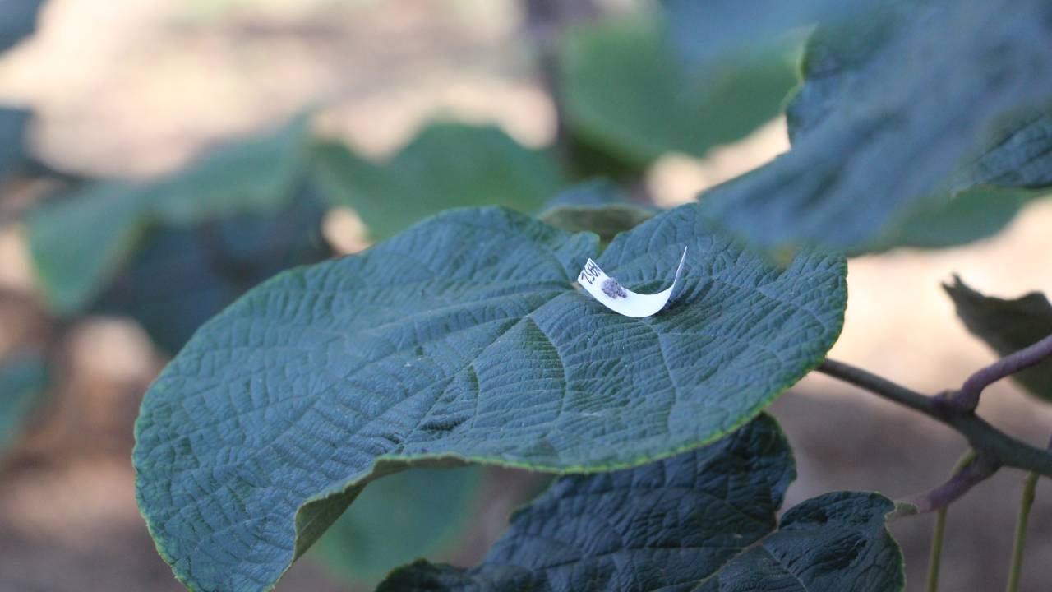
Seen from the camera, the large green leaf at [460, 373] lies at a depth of 23.7 centimeters.
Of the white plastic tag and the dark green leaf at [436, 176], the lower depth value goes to the white plastic tag.
